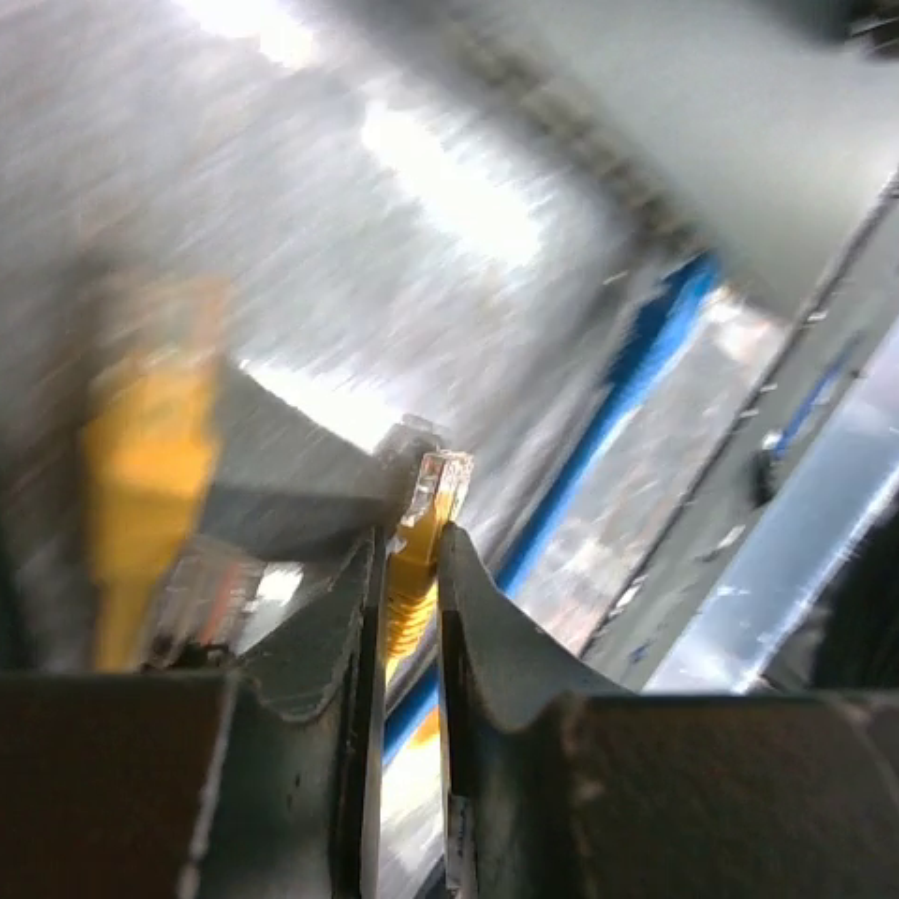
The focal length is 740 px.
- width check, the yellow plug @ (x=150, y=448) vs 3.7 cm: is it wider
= No
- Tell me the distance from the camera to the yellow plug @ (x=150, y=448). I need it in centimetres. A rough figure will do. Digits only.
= 10
